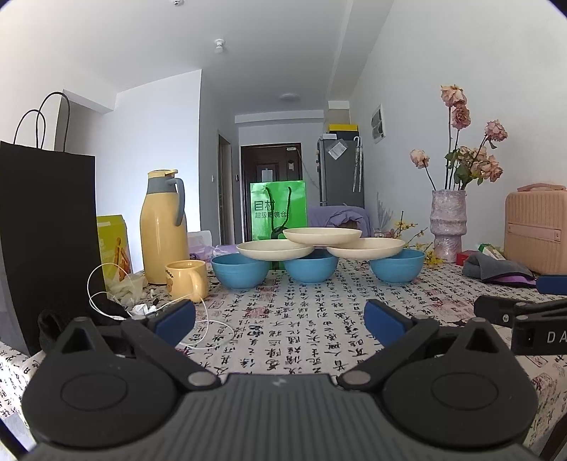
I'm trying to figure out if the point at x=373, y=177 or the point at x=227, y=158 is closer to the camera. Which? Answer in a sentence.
Measured from the camera, the closer of the point at x=373, y=177 and the point at x=227, y=158 is the point at x=373, y=177.
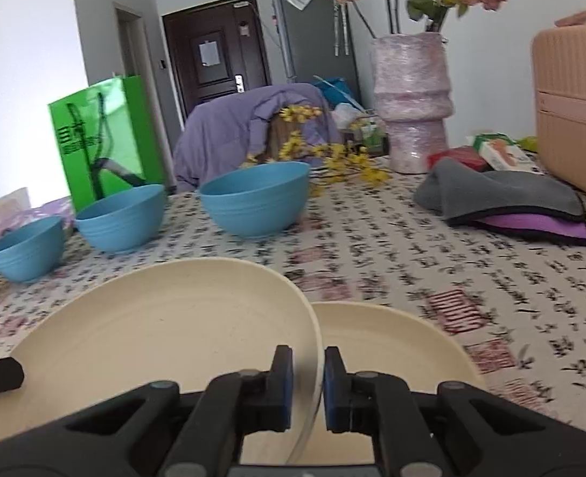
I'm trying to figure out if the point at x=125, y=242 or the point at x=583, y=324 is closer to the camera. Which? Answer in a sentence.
Measured from the camera, the closer of the point at x=125, y=242 and the point at x=583, y=324 is the point at x=583, y=324.
